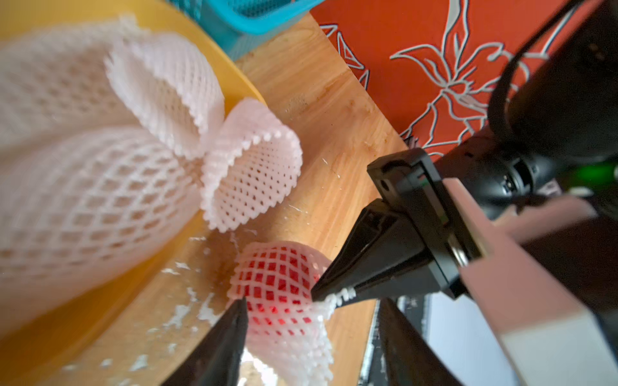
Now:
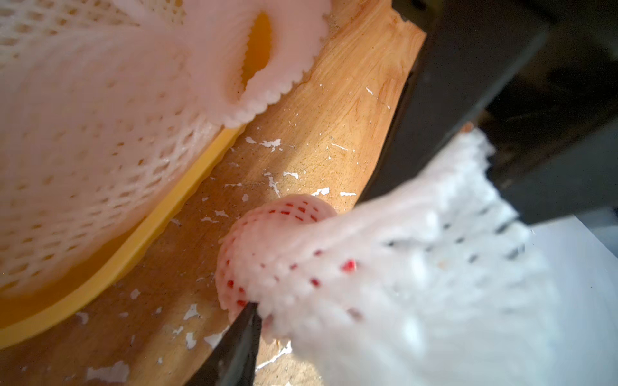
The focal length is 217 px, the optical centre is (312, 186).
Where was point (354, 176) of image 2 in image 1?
[303, 235]
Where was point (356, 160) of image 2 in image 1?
[307, 220]
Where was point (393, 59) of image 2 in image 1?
[346, 135]
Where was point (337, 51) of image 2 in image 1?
[303, 125]
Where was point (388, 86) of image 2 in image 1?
[340, 158]
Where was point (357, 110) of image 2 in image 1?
[313, 177]
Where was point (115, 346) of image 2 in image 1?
out of view
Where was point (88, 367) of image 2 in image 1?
out of view
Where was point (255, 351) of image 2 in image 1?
on the gripper
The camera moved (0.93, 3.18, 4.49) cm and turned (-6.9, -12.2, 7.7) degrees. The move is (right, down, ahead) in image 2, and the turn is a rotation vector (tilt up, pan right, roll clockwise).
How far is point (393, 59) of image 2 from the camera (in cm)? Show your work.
Match in image 1: (346, 135)
Lens distortion: small, but non-square pixels can throw off triangulation
Depth ≈ 33.8 cm
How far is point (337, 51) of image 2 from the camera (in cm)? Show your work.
Match in image 1: (303, 125)
Lens distortion: small, but non-square pixels can throw off triangulation
Depth ≈ 28.9 cm
